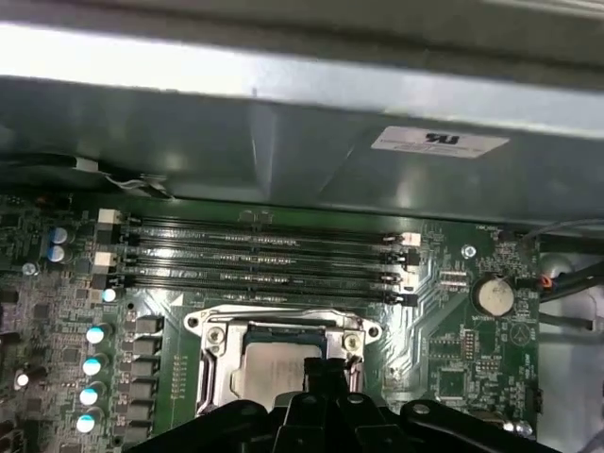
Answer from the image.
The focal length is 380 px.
Input: What distance is the surface at column 266, row 268 from the camera at?
a. 195 millimeters b. 356 millimeters
Output: a.
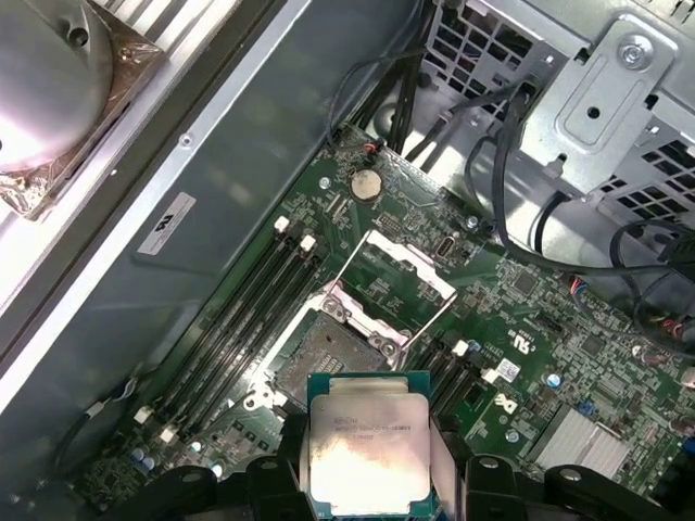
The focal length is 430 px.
Input: What distance is the surface at column 172, row 176 from the camera at?
a. 217 millimeters b. 336 millimeters c. 140 millimeters
Output: c.
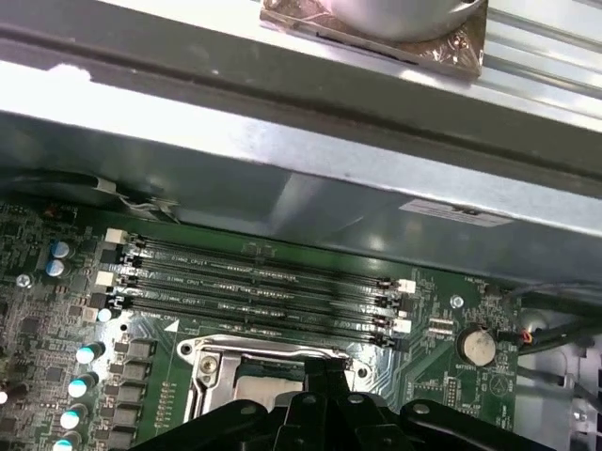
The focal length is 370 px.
Input: What distance is the surface at column 259, row 254 from the camera at?
a. 199 millimeters b. 371 millimeters c. 693 millimeters d. 106 millimeters
Output: a.
